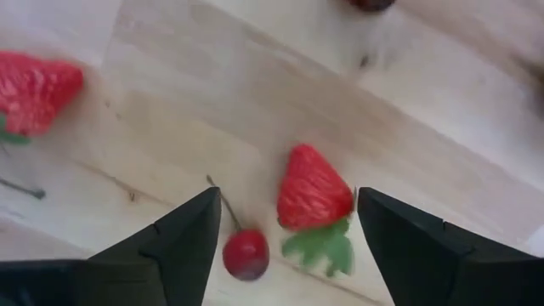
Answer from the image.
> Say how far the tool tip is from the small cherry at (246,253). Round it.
approx 4 centimeters
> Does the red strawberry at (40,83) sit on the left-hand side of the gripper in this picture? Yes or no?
yes
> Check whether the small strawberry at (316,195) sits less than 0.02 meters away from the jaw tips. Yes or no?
yes
